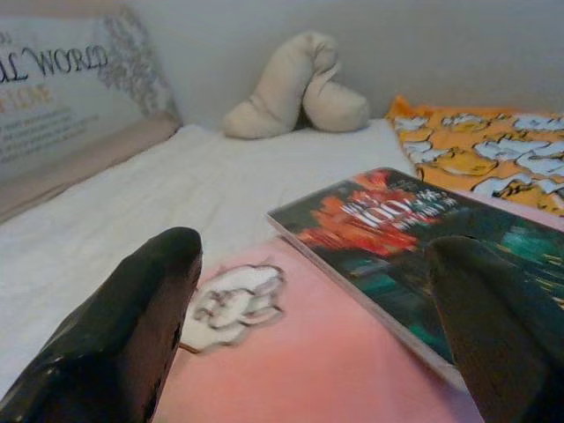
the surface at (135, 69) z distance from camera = 116.9 cm
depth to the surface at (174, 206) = 70.8 cm
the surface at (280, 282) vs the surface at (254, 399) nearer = The surface at (254, 399)
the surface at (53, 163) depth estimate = 85.9 cm
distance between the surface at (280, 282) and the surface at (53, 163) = 85.0 cm
